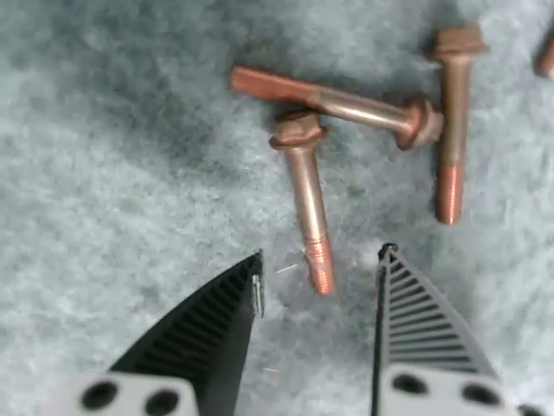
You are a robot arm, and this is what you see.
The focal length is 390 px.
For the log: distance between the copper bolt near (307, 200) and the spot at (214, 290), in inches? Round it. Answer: 2in
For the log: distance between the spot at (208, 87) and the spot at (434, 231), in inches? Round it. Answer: 4in
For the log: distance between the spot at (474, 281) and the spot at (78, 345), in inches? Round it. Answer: 7in
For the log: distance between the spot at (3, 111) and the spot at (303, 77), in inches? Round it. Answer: 4in
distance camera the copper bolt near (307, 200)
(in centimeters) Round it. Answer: 14cm
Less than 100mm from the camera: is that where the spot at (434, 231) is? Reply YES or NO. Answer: NO
